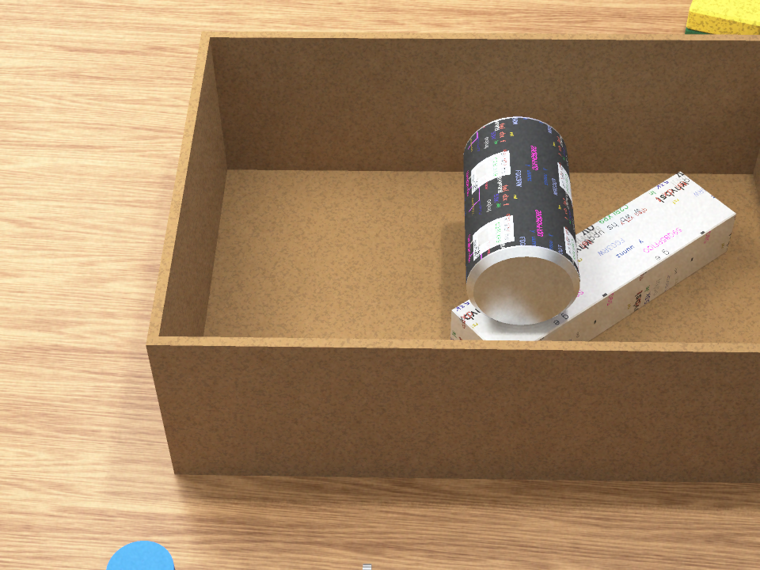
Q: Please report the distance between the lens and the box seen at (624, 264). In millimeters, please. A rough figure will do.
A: About 855 millimeters.
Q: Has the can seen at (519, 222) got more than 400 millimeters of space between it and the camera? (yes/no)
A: yes
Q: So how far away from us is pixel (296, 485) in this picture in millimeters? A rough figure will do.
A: Depth: 797 millimeters.
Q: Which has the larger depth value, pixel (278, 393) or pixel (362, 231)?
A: Pixel (362, 231), it's more distant.
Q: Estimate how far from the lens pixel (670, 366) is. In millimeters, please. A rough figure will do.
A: Estimated at 715 millimeters.
